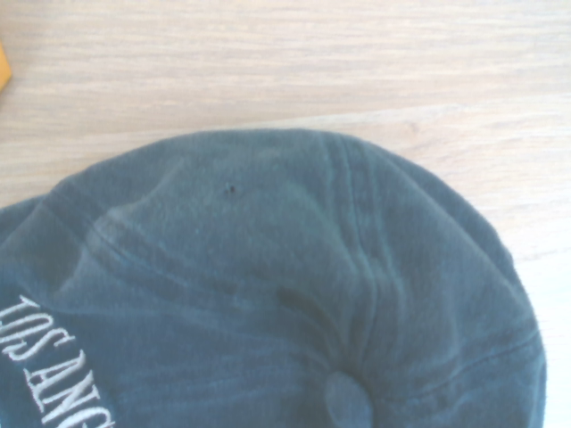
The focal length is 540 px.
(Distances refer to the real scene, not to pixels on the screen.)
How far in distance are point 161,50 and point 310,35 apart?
0.07 metres

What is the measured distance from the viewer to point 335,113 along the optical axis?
244mm

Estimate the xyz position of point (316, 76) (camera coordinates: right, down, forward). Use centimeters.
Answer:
(1.4, -6.3, 24.4)

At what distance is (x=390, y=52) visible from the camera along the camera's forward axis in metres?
0.25

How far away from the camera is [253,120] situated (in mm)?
239

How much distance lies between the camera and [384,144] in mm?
245

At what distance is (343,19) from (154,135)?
0.10 m

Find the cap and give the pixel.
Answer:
(268, 285)

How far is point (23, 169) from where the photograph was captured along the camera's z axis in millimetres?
227

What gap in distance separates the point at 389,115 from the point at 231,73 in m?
0.07

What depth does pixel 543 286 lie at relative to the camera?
249 mm

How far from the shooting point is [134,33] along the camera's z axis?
0.23 m

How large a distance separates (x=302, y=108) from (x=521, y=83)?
104 mm

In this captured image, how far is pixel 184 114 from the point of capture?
0.773ft

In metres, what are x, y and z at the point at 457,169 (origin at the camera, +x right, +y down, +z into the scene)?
(0.079, -0.021, 0.248)
